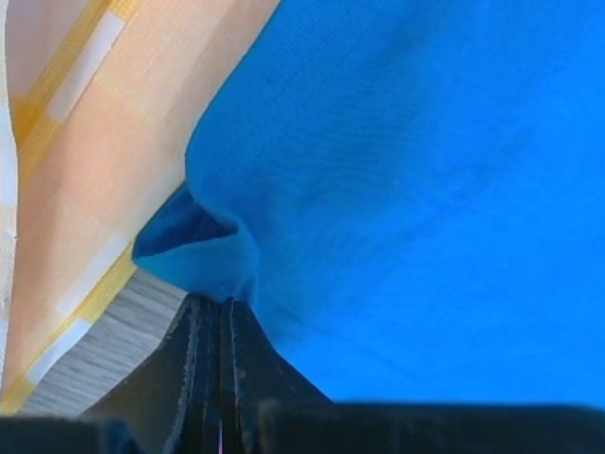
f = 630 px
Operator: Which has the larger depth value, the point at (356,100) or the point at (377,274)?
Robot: the point at (377,274)
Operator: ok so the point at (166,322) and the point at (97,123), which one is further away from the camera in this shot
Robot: the point at (166,322)
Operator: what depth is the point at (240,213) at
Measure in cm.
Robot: 15.6 centimetres
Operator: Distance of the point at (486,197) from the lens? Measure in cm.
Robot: 16.7 centimetres
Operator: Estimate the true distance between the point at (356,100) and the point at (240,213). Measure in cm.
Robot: 3.9 centimetres
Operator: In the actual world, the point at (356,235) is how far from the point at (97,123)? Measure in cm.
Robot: 7.2 centimetres
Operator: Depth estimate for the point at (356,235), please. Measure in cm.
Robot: 16.7 centimetres
